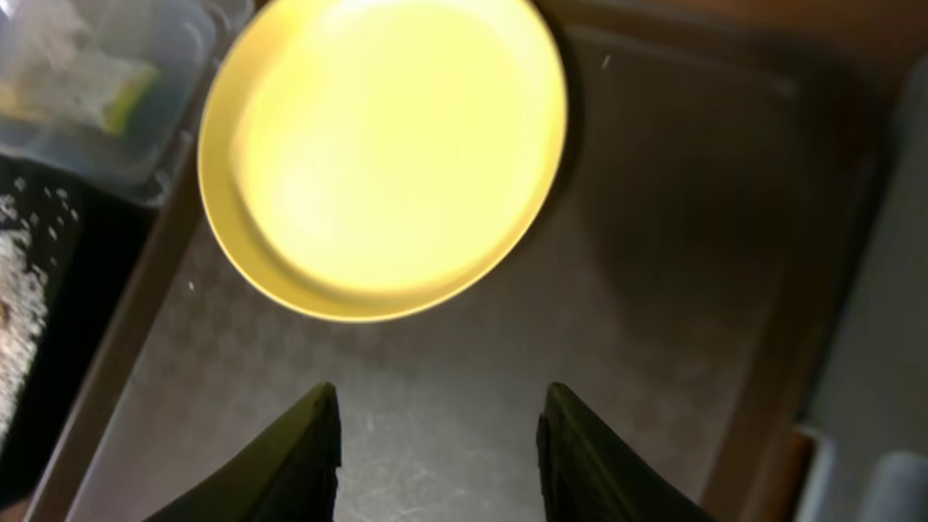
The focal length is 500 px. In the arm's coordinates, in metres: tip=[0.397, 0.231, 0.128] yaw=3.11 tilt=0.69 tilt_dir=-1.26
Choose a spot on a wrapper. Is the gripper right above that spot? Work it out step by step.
Wrapper: at (112, 86)
Going straight down, the gripper lands at: (513, 385)
Error right in the image: about -0.209 m
Error up in the image: about 0.153 m
Image right, in the arm's axes = (cos(yaw), sin(yaw)) = (cos(3.11), sin(3.11)) = (-1.000, 0.032)
Image up, in the arm's axes = (-sin(yaw), cos(yaw)) = (-0.032, -1.000)
Move = error right * image right + error up * image up = -0.209 * (-1.000, 0.032) + 0.153 * (-0.032, -1.000) = (0.204, -0.160) m
Target = tip + move = (0.397, 0.231) + (0.204, -0.160) = (0.601, 0.071) m
Distance to move = sqrt(0.204^2 + (-0.160)^2) = 0.259 m
Lined up (within 0.02 m)? 0.259 >= 0.02, so no
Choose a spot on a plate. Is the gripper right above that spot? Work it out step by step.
Plate: at (386, 133)
Going straight down, the gripper lands at: (513, 385)
Error right in the image: about -0.060 m
Error up in the image: about 0.121 m
Image right, in the arm's axes = (cos(yaw), sin(yaw)) = (cos(3.11), sin(3.11)) = (-1.000, 0.032)
Image up, in the arm's axes = (-sin(yaw), cos(yaw)) = (-0.032, -1.000)
Move = error right * image right + error up * image up = -0.060 * (-1.000, 0.032) + 0.121 * (-0.032, -1.000) = (0.056, -0.123) m
Target = tip + move = (0.397, 0.231) + (0.056, -0.123) = (0.453, 0.108) m
Distance to move = sqrt(0.056^2 + (-0.123)^2) = 0.135 m
Lined up (within 0.02 m)? 0.135 >= 0.02, so no
